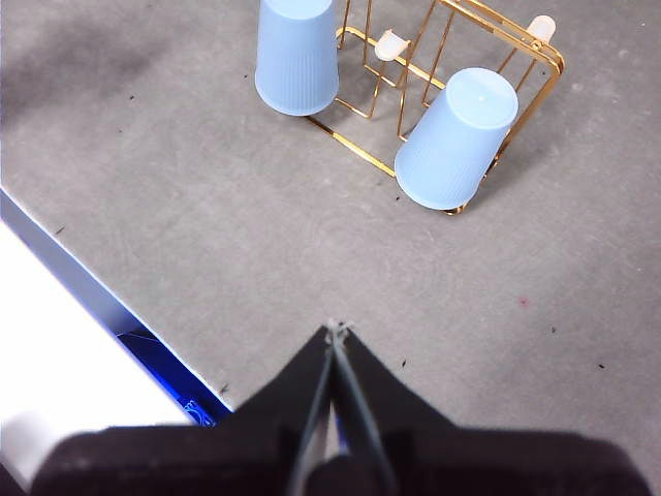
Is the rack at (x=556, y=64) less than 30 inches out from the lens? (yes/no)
yes

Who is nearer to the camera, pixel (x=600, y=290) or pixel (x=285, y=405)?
pixel (x=285, y=405)

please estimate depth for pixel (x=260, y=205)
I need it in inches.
18.4

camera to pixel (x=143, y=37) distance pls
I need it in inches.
20.5

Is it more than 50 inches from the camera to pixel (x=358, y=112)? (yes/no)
no

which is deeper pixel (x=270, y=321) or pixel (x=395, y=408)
pixel (x=270, y=321)

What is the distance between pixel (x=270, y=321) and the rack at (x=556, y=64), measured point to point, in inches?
12.6

